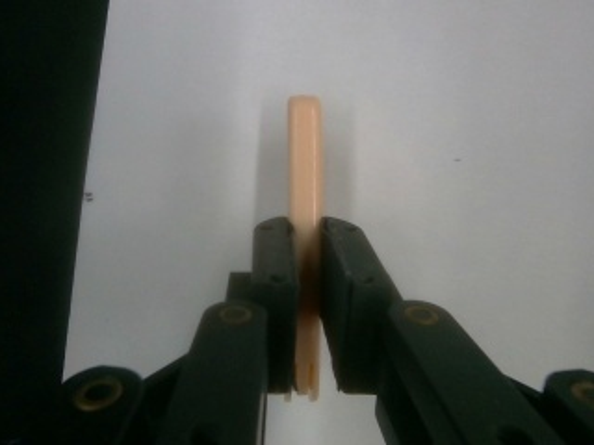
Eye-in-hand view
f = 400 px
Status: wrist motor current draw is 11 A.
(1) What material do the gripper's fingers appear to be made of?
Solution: Dark plastic, seemingly
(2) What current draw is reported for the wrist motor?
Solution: 11 A
(3) Work out how far point x=0, y=345 is from the camera's viewpoint. Round it.
Solution: 5 in
(4) Quick one: depth of point x=236, y=303? Round it.
Solution: 3 in
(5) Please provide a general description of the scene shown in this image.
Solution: A dark two-fingered gripper is closed around a slim, peach-coloured object with a rounded end. Beneath it lies a plain, pale surface with a few small dark specks. A dark area runs along the left side of the view.
